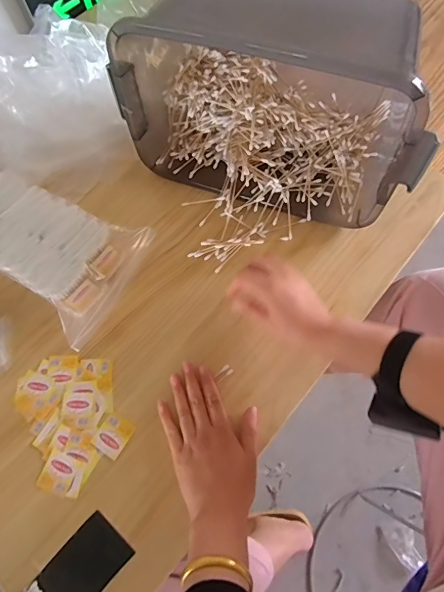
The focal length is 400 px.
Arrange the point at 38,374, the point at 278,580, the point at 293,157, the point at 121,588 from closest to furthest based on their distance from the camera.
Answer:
the point at 121,588 → the point at 38,374 → the point at 293,157 → the point at 278,580

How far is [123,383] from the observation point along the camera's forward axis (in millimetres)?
539

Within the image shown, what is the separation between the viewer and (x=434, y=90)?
66.3 centimetres

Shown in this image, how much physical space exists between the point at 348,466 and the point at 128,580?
2.062 feet

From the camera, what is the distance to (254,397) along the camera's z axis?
0.529 metres

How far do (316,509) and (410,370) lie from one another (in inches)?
26.73

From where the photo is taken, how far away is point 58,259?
519mm

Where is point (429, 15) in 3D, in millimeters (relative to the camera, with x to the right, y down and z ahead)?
(412, -559, 736)

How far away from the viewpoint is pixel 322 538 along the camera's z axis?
912 mm

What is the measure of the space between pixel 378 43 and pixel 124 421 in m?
0.530

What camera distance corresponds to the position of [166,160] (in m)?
0.611

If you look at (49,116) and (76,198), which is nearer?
(49,116)

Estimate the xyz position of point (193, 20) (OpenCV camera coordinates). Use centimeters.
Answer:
(-3.1, -30.4, 41.3)

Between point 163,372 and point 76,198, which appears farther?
point 76,198

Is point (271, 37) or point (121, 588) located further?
point (121, 588)

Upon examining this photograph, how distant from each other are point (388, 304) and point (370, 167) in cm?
20.5

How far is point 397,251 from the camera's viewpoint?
57.4 cm

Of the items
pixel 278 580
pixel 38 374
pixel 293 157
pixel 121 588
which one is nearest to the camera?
pixel 121 588

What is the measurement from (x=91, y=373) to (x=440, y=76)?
2.467 feet

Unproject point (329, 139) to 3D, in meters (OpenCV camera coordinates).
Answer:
(0.161, -0.236, 0.581)

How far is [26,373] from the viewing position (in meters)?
0.550

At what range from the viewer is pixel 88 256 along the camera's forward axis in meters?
0.520

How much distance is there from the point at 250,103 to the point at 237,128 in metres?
0.039
